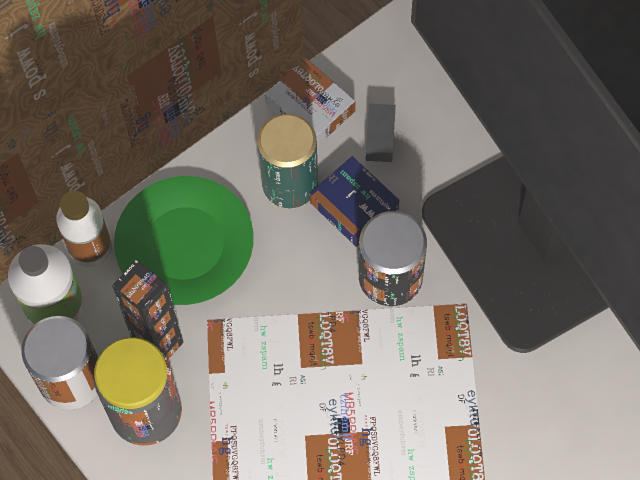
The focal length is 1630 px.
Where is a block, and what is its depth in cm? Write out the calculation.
Location: (380, 132)
Edges: (378, 161), (382, 104)
Size in pixels = sqrt((382 - 378)^2 + (161 - 104)^2) = 57 px
Actual size: about 6.8 cm
Distance from the camera = focal length * actual size / size in pixels = 1630 * 6.8 / 57 = 194.5 cm
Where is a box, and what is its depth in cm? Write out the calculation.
Location: (311, 99)
Edges: (282, 78), (337, 126)
Size in pixels = sqrt((337 - 282)^2 + (126 - 78)^2) = 73 px
Actual size: about 8.8 cm
Distance from the camera = focal length * actual size / size in pixels = 1630 * 8.8 / 73 = 196.5 cm
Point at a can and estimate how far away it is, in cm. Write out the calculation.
Location: (61, 361)
Edges: (32, 378), (93, 348)
Size in pixels = sqrt((93 - 32)^2 + (378 - 348)^2) = 68 px
Actual size: about 7.1 cm
Distance from the camera = focal length * actual size / size in pixels = 1630 * 7.1 / 68 = 170.2 cm
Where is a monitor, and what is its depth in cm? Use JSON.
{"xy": [556, 165], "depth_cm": 163.7}
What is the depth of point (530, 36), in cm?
152.9
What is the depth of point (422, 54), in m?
1.980
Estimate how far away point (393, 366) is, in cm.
182.7
